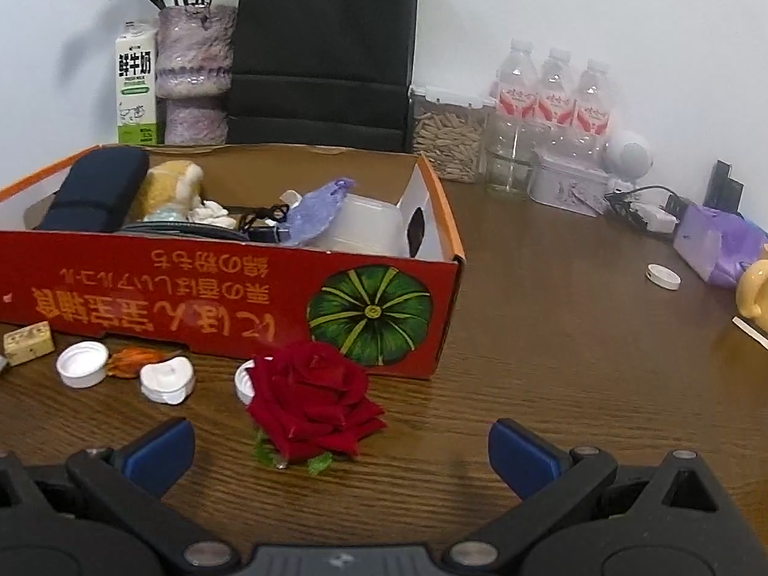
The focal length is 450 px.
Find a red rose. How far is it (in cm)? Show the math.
Pixel: (314, 402)
Endpoints: (248, 405), (367, 394)
Size in pixels = √((367 - 248)² + (405 - 394)²) = 120 px
Real size ≈ 5.0 cm
Distance = focal length · real size / size in pixels = 450 · 5.0 / 120 = 18.8 cm
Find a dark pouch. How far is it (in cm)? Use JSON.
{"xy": [96, 191], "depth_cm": 28.5}
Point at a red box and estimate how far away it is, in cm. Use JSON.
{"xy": [197, 294], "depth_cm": 21.6}
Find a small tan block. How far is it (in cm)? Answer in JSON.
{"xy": [28, 343], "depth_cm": 21.7}
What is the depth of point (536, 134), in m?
0.561
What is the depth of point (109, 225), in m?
0.277
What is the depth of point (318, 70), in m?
0.554
